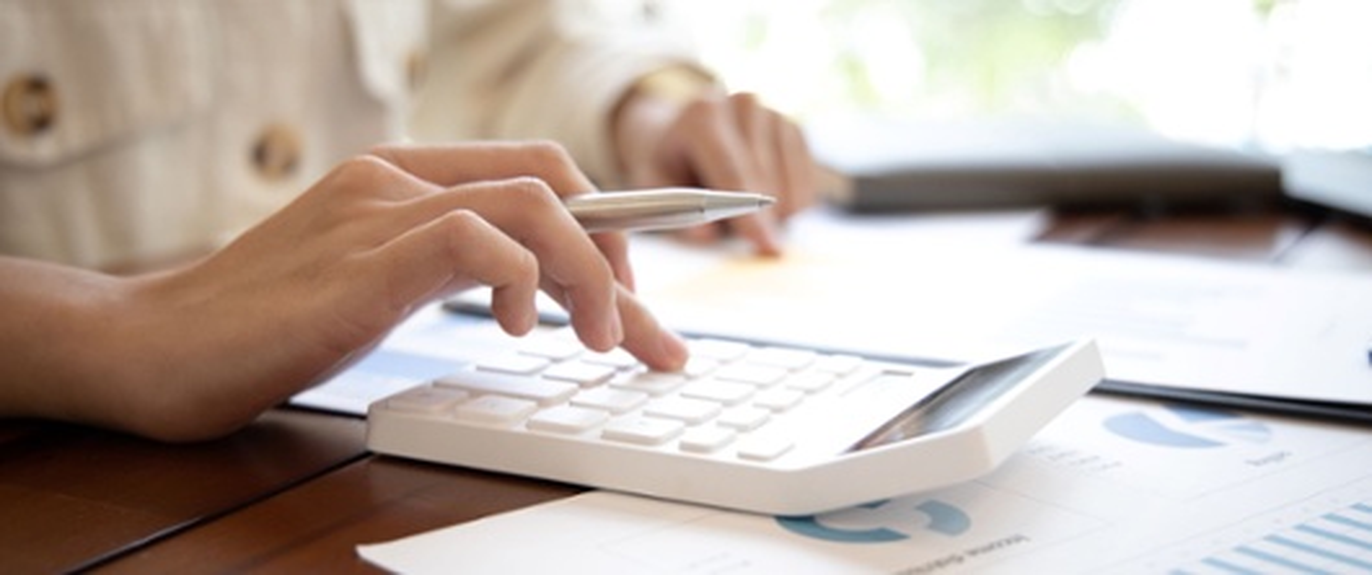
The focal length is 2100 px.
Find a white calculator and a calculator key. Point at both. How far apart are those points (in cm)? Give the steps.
White calculator: pixel (731, 418), depth ≈ 44.9 cm
Calculator key: pixel (508, 387), depth ≈ 47.6 cm
Gap in the image plane ≈ 5.0 cm
Depth gap = 47.6 − 44.9 = 2.7 cm
Total distance = √(gap in the image plane² + depth gap²) = √(5.0² + 2.7²) = 5.7 cm
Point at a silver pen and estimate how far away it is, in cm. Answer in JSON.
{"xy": [661, 208], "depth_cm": 50.2}
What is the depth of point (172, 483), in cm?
45.2
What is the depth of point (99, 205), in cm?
73.7
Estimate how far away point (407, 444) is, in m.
0.462
